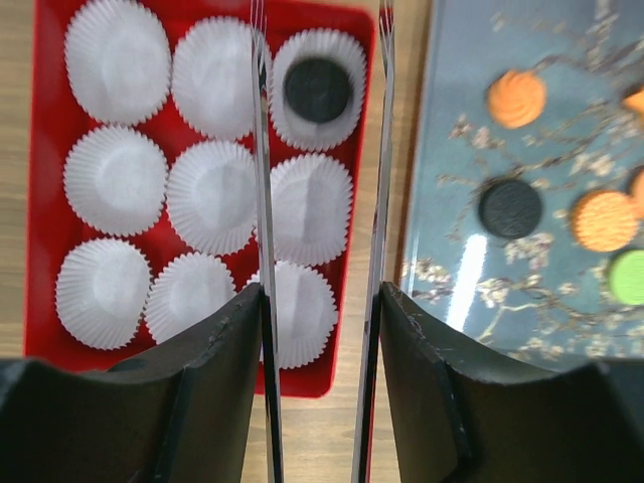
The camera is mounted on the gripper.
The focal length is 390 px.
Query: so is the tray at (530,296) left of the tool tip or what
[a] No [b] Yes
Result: a
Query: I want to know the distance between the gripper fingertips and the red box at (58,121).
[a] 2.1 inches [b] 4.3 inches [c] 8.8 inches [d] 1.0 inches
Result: c
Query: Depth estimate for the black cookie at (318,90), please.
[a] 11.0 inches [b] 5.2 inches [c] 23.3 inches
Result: a
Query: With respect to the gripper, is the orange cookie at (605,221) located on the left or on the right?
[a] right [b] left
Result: a
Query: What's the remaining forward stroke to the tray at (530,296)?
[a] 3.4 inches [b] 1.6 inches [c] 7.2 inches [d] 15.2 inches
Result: a
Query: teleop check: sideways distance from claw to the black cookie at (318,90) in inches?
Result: Left 0.1 inches.
